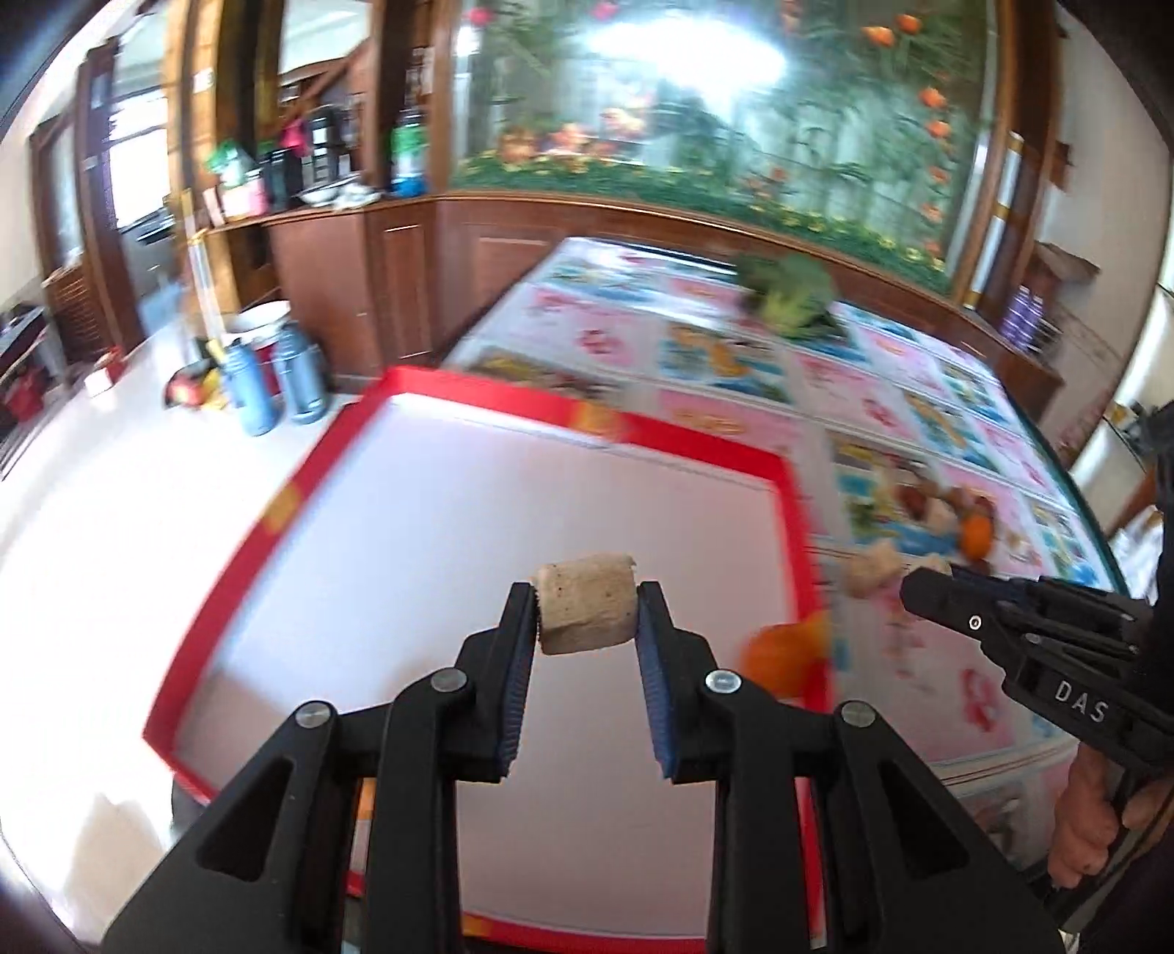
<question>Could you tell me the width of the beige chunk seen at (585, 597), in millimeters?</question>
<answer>I'd say 24 mm.</answer>
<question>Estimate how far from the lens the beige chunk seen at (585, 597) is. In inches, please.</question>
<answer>Close to 4.3 in.</answer>
